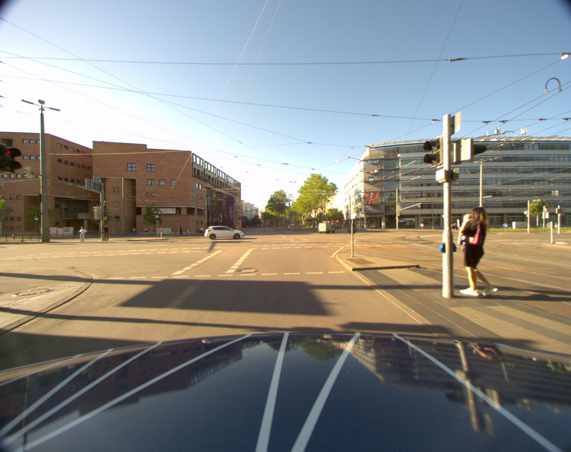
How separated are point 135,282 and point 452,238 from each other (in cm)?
853

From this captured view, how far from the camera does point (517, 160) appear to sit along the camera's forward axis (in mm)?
59320

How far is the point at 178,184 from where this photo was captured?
51356 mm

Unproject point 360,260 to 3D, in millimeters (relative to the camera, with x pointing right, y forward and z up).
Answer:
(2986, 8320, -1389)

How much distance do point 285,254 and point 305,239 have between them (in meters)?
11.4

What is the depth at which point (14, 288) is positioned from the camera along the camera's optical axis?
6.07 m

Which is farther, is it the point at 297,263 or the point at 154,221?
the point at 154,221

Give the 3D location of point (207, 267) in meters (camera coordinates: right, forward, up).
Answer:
(-3.23, 8.74, -1.71)

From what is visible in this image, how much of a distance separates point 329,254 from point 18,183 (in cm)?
6657

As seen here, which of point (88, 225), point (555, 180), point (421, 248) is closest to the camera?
point (421, 248)

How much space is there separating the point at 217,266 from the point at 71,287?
4337 millimetres

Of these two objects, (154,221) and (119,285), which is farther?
(154,221)

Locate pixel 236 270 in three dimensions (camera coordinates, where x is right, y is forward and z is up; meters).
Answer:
(-1.79, 7.85, -1.67)

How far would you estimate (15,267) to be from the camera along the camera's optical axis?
9826 mm

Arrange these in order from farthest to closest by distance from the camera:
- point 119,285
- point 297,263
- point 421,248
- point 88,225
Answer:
point 88,225, point 421,248, point 297,263, point 119,285

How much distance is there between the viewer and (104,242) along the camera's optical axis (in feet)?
73.0

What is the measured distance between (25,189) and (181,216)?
29.8 metres

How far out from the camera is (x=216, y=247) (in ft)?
53.5

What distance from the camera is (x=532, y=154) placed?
195 ft

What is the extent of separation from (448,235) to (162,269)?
9.35 m

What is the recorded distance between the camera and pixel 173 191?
168ft

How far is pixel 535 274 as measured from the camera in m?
6.27

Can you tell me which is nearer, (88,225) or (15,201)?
(15,201)
